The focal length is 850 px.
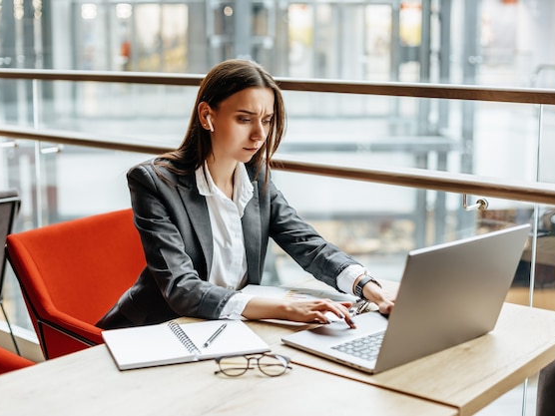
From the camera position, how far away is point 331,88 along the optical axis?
282 centimetres

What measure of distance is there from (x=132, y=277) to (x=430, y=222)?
43.7 ft

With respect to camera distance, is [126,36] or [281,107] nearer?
[281,107]

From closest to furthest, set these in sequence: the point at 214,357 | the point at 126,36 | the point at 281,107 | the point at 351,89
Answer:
the point at 214,357
the point at 281,107
the point at 351,89
the point at 126,36

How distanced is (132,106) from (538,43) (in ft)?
26.7

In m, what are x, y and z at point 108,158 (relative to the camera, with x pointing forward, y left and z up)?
(12.79, 2.53, 0.75)

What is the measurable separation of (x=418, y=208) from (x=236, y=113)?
13.6 metres

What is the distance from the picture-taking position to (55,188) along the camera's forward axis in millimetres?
10441

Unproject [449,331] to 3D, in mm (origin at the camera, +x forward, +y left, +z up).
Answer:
(1711, -346, -248)

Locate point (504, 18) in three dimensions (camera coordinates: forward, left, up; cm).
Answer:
(1666, -444, 371)

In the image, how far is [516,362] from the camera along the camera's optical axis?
5.51 feet

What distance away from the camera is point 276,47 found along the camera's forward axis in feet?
48.5

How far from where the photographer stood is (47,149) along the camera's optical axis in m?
3.89

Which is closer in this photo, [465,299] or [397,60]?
[465,299]

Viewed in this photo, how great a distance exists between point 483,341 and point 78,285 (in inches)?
48.1

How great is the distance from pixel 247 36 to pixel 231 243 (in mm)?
12361

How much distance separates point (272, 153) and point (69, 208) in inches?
454

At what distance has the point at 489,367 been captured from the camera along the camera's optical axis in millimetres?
1646

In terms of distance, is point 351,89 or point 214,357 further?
point 351,89

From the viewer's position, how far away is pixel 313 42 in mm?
14840

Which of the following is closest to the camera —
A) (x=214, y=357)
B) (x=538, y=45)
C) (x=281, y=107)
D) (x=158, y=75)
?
(x=214, y=357)

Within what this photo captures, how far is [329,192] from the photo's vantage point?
51.2ft

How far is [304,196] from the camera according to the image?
596 inches
